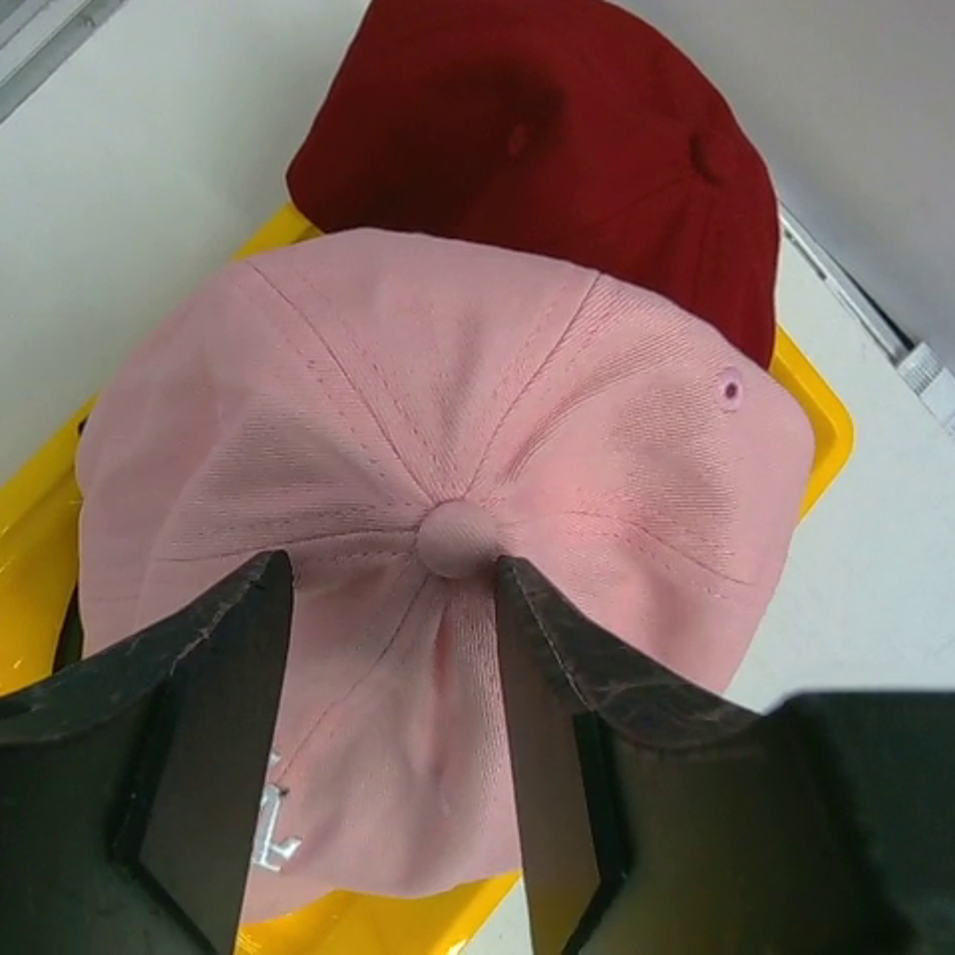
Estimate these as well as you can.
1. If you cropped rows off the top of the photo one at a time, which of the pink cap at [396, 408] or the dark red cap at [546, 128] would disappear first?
the dark red cap
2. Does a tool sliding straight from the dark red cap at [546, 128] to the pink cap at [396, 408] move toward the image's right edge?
no
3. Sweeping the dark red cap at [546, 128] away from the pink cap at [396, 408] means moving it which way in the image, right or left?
right
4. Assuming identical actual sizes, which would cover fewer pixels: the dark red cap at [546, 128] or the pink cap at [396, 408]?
the dark red cap
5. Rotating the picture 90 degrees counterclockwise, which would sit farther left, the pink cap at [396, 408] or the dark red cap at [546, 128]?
the dark red cap
